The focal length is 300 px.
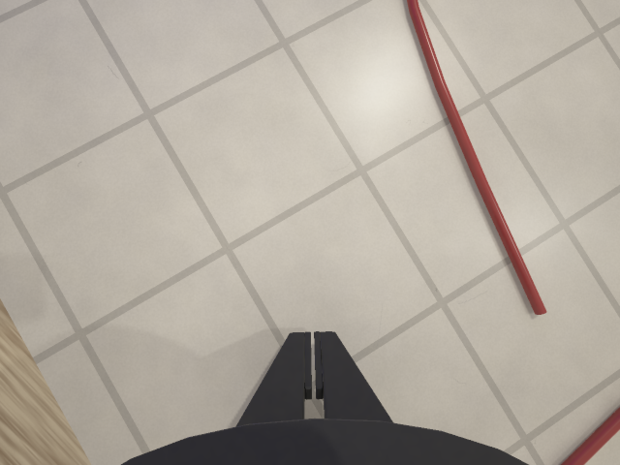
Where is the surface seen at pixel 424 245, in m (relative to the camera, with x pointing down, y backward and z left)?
(0.005, -0.114, -0.044)

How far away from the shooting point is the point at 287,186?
11.3 centimetres

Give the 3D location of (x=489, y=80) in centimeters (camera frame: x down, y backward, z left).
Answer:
(-6.2, -12.1, -7.3)

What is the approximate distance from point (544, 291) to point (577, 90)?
0.277 feet

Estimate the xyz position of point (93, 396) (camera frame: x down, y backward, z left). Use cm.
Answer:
(5.8, -10.4, 7.6)

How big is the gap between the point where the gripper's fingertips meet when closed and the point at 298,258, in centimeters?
2.8

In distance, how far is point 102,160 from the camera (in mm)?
110

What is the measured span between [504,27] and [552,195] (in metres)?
0.072

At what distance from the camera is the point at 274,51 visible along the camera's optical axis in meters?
0.117

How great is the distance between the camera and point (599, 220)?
0.390 ft

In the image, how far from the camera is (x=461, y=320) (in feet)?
0.371

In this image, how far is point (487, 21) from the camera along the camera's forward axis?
12.3cm

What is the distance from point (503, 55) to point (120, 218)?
0.165 m

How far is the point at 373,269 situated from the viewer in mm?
113

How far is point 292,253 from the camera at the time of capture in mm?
111

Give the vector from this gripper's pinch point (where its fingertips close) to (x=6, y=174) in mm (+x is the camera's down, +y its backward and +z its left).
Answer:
(-56, -8, 112)

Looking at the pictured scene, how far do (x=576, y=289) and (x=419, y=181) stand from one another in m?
0.075

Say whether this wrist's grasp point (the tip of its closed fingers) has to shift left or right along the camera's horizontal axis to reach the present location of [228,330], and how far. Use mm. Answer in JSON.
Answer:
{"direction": "left", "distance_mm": 31}

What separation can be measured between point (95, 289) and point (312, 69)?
0.382 ft

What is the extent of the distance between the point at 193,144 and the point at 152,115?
1.9cm

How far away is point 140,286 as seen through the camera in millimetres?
108
